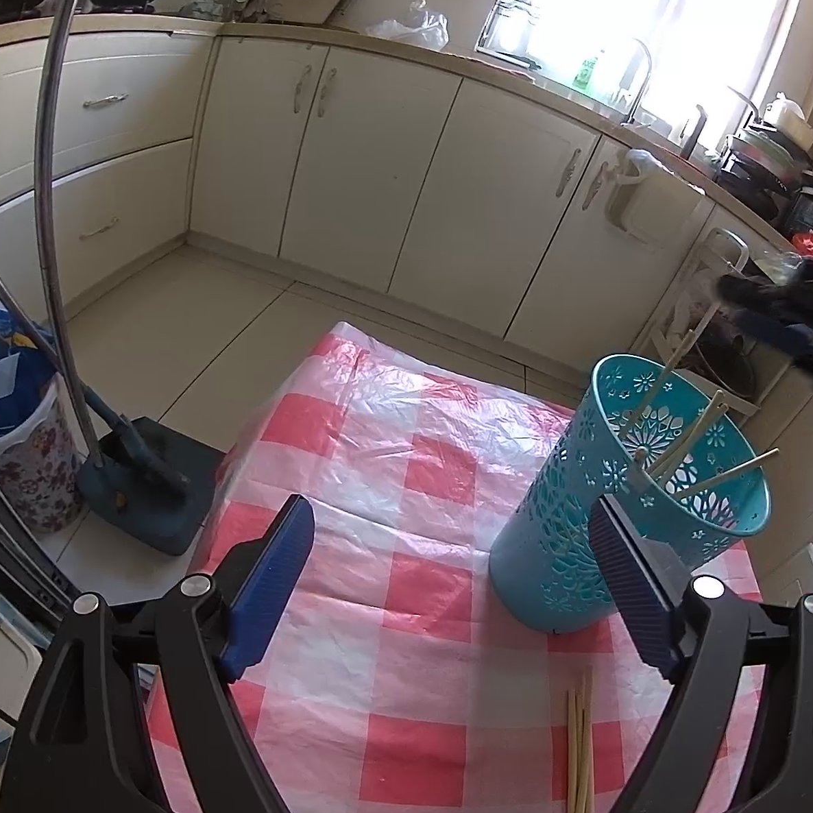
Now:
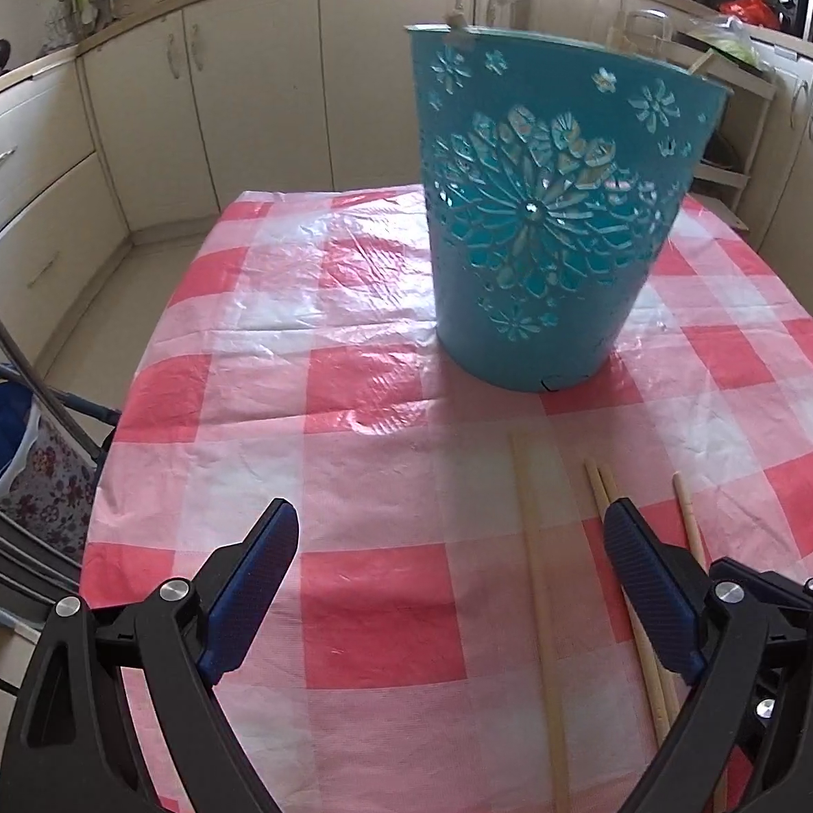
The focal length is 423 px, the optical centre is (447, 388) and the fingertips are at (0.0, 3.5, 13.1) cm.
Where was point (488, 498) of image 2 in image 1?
[499, 702]
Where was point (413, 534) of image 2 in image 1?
[447, 716]
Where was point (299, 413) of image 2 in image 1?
[379, 606]
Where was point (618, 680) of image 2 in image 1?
out of view
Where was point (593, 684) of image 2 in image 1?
out of view
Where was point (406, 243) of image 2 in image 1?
[479, 462]
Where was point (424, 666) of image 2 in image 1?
[436, 796]
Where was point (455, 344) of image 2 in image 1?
[502, 583]
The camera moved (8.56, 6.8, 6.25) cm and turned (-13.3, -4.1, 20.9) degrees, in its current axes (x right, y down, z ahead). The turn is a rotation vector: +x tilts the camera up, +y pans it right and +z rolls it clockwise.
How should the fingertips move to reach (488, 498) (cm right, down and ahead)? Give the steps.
Same point in image 1: (499, 702)
Lens distortion: too large to triangulate
Estimated depth ≈ 17.0 cm
Right of the camera = (x − centre x) × depth ÷ focal length = (488 − 447) × 17.0 ÷ 423 = 1.6 cm
Down from the camera = (y − centre y) × depth ÷ focal length = (498 − 388) × 17.0 ÷ 423 = 4.4 cm
Offset = (right, down, depth) − fingertips = (1.6, 4.4, 17.0) − (0.0, 3.5, 13.1) = (1.6, 0.9, 3.9) cm
Would the fingertips close on that exact spot? no
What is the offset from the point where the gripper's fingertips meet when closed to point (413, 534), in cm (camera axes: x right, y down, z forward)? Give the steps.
Same point in image 1: (447, 716)
Lens distortion: too large to triangulate
Estimated depth ≈ 15.8 cm
Right of the camera ≈ -1.3 cm
Down from the camera ≈ 5.7 cm
Offset = (right, down, depth) − fingertips = (-1.3, 5.7, 15.8) − (0.0, 3.5, 13.1) = (-1.3, 2.2, 2.7) cm
Would the fingertips close on that exact spot? no
